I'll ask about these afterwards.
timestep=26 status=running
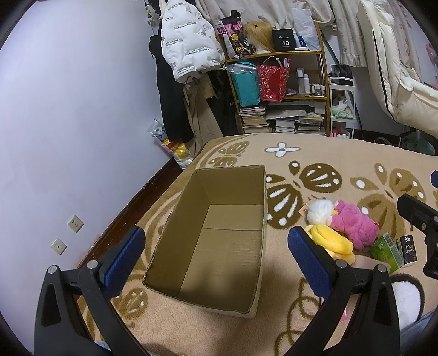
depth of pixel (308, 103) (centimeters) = 100.5
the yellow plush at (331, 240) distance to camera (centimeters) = 19.4
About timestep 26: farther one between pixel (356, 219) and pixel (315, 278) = pixel (356, 219)
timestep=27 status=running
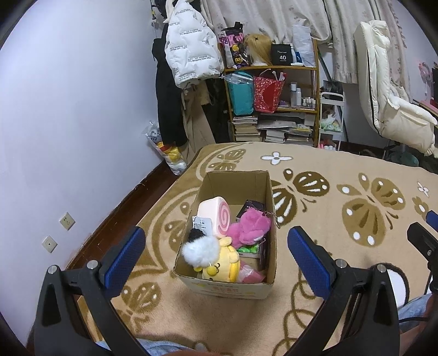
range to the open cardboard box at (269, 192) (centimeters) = 32.5
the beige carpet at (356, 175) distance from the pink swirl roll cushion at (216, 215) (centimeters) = 50.8
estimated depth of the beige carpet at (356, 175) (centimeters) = 43.6
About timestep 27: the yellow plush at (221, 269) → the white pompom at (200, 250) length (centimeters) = 5.2
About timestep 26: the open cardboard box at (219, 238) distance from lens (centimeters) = 32.9
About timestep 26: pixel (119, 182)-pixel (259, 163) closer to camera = pixel (259, 163)
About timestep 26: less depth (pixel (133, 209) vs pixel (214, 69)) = pixel (214, 69)
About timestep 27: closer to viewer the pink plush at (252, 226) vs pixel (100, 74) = pink plush at (252, 226)
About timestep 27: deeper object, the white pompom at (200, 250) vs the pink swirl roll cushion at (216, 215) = pink swirl roll cushion
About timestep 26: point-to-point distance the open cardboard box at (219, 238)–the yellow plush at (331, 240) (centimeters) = 21.4
